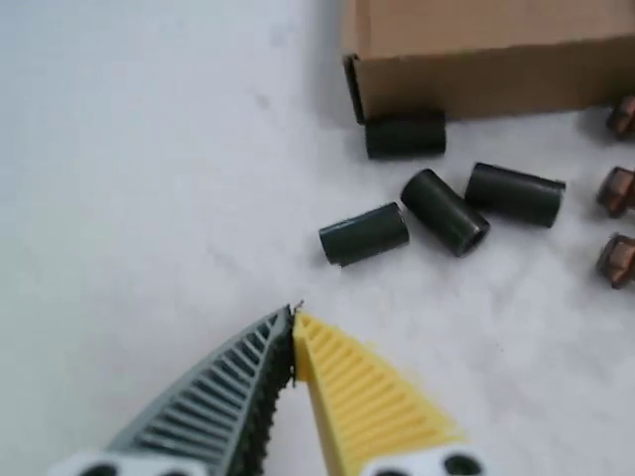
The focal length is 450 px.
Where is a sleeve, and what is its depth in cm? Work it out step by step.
Position in the image: (364, 234)
Opposite edges: (324, 250), (403, 221)
Span in pixels = √((403 − 324)² + (250 − 221)²) = 84 px
Physical span ≈ 3.3 cm
Depth = focal length × physical span / span in pixels = 450 × 3.3 / 84 = 17.7 cm
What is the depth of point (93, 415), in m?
0.191
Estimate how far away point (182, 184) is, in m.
0.230
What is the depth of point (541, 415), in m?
0.152
